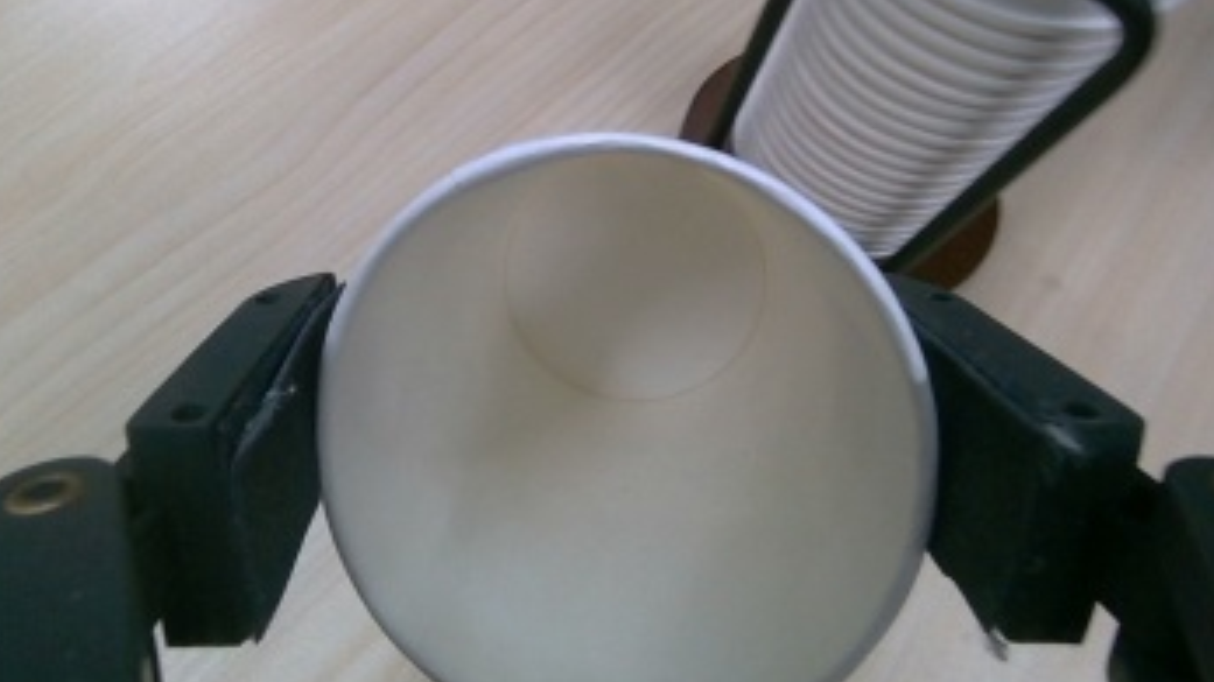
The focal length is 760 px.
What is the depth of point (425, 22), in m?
0.28
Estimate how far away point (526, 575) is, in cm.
9.6
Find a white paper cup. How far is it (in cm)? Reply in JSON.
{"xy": [627, 410], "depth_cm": 13.3}
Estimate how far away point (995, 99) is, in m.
0.17
